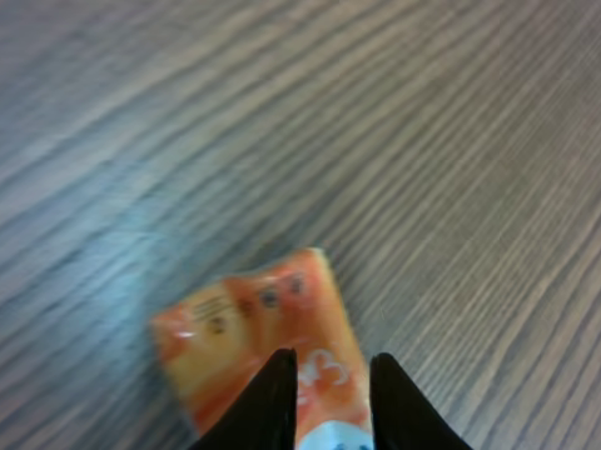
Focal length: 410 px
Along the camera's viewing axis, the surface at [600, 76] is 19.3 centimetres out.
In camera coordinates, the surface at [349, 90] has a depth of 15.9 centimetres.
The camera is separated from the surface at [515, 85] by 17.9 centimetres.
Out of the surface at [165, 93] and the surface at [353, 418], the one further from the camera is the surface at [165, 93].
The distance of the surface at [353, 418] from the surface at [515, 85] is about 16.1 centimetres.
